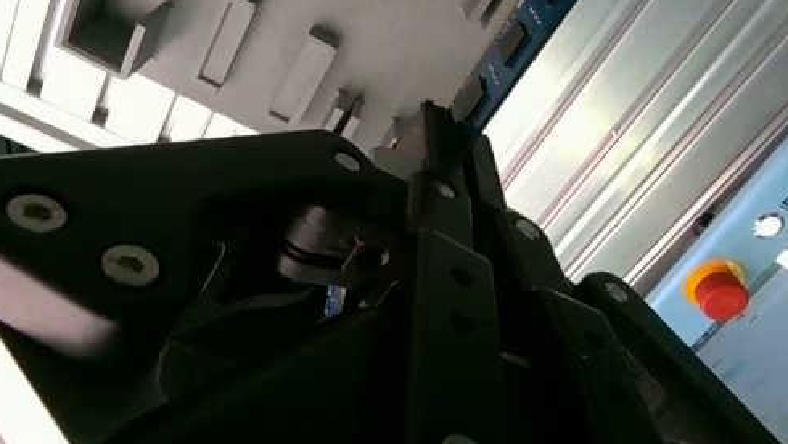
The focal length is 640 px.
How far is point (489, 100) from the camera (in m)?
0.160
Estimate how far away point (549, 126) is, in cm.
38.2
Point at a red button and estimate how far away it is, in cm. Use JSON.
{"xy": [722, 298], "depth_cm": 38.0}
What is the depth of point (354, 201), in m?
0.115
